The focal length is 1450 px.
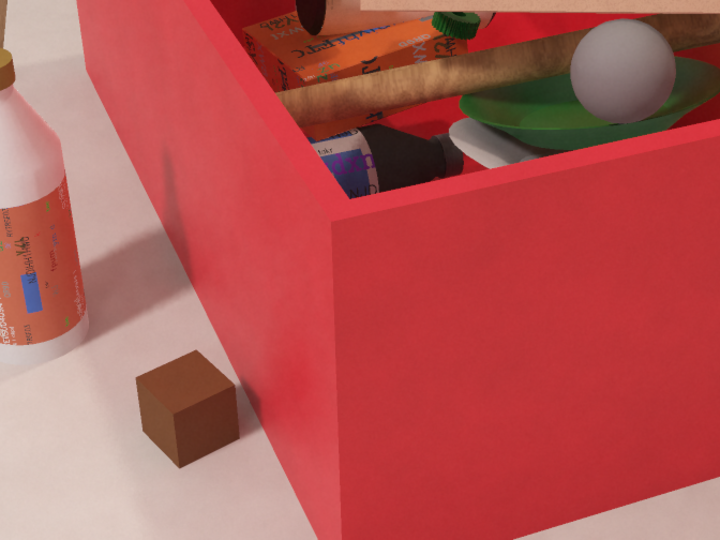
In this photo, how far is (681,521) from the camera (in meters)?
0.757

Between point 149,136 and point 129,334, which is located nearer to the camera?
point 129,334

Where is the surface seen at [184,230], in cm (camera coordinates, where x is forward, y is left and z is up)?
(91.8, 11.0, 2.5)

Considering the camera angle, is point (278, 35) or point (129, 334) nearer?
point (129, 334)

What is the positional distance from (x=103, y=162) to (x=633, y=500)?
1.602ft

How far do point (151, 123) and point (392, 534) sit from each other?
35.8 cm

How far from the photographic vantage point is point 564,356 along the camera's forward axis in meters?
0.688

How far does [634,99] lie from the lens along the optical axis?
2.514 feet

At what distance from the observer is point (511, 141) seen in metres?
0.867

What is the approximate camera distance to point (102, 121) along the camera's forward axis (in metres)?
1.112

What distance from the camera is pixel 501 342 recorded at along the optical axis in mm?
668

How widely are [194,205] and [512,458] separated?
0.267 metres

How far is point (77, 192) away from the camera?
103.0cm

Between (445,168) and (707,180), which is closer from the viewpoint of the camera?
(707,180)

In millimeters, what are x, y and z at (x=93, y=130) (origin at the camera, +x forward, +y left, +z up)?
(1102, 201, 106)

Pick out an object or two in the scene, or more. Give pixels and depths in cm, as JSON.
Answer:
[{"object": "block", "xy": [188, 408], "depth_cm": 77.9}, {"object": "ball", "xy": [623, 71], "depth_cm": 76.0}, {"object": "gear", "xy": [456, 24], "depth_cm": 93.7}, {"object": "hammer", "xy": [536, 64], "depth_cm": 87.5}]

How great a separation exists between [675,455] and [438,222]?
22.8 centimetres

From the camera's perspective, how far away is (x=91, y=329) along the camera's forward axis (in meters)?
0.900
